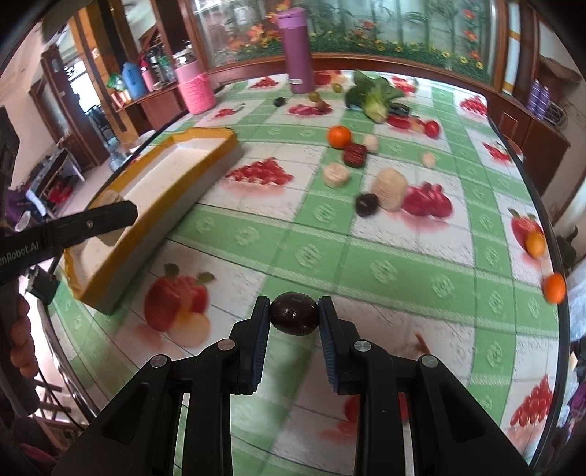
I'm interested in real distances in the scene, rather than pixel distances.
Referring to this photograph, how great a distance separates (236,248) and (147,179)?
0.261m

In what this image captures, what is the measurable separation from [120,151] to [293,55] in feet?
7.943

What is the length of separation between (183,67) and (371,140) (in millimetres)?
473

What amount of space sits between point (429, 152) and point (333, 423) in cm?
34.8

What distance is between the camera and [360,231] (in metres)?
0.209

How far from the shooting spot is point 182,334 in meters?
0.173

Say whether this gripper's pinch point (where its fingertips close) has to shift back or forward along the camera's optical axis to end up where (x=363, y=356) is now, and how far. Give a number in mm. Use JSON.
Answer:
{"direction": "back", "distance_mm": 59}

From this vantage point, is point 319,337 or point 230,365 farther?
point 319,337

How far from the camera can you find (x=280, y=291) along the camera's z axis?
7.33 inches

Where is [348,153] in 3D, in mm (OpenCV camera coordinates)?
(71, -112, 257)

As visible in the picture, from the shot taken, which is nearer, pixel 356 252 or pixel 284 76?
pixel 356 252

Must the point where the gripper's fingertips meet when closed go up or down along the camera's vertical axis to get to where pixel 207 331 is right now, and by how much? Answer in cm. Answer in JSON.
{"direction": "down", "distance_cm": 3.8}

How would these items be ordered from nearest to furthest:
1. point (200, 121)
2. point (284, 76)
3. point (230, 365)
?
point (230, 365) → point (200, 121) → point (284, 76)

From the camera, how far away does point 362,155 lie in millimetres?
256

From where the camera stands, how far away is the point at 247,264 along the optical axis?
20.5 cm

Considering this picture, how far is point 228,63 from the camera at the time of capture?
1.060m

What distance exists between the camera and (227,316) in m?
0.178

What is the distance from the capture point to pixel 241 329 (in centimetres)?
9.0

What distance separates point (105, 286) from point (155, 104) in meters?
1.697

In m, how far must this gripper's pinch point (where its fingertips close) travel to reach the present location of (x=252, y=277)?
0.076

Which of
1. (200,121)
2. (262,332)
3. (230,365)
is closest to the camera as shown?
(230,365)

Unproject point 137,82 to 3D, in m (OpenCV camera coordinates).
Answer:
(-1.190, -1.253, 1.093)

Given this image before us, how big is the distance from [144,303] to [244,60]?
1475mm

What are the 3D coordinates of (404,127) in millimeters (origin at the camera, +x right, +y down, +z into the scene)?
(195, -201, 313)

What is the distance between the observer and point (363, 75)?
304mm

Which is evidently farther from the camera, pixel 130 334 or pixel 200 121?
pixel 200 121

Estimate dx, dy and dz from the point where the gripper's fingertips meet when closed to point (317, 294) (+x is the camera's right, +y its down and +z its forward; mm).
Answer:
(20, 4, 51)
